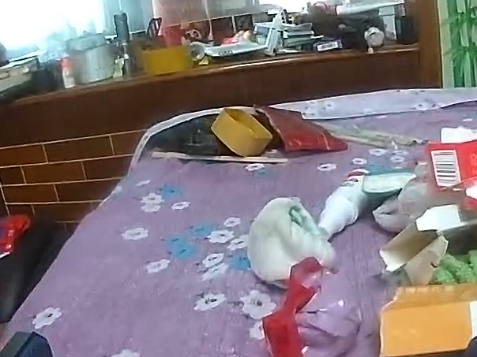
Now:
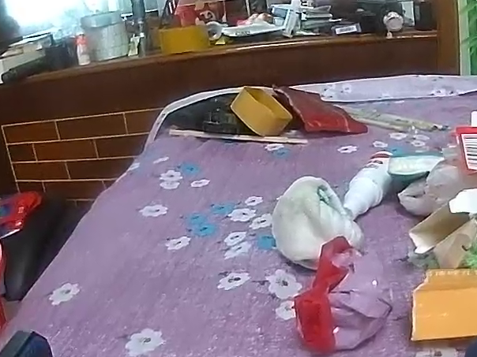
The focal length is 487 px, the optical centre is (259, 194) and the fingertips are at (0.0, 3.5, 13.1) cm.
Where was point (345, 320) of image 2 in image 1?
[314, 339]
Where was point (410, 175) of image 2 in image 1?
[384, 192]
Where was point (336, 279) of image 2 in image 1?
[305, 299]
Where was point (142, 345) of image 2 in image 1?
out of view
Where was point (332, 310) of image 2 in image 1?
[300, 330]
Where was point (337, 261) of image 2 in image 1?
[307, 281]
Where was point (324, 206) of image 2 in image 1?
[296, 226]
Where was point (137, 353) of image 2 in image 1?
out of view
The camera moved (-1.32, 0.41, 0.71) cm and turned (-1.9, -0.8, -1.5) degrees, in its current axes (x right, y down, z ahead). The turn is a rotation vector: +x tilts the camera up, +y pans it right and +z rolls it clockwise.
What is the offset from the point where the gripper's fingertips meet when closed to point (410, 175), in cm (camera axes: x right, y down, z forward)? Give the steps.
In image 1: (384, 192)
Lens distortion: too large to triangulate
Depth ≈ 36.7 cm
Right of the camera ≈ 11.8 cm
Down from the camera ≈ -1.5 cm
From the fingertips = (right, down, depth) - fingertips = (11.8, -1.5, 36.7) - (0.0, 3.5, 13.1) = (11.8, -5.0, 23.6) cm
Between the fingers? no
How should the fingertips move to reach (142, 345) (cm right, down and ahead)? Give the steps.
In image 1: out of view, so can't triangulate
Depth ≈ 26.1 cm
Right of the camera ≈ -6.6 cm
Down from the camera ≈ 8.6 cm
From the fingertips = (right, down, depth) - fingertips = (-6.6, 8.6, 26.1) - (0.0, 3.5, 13.1) = (-6.6, 5.1, 13.0) cm
Between the fingers? no
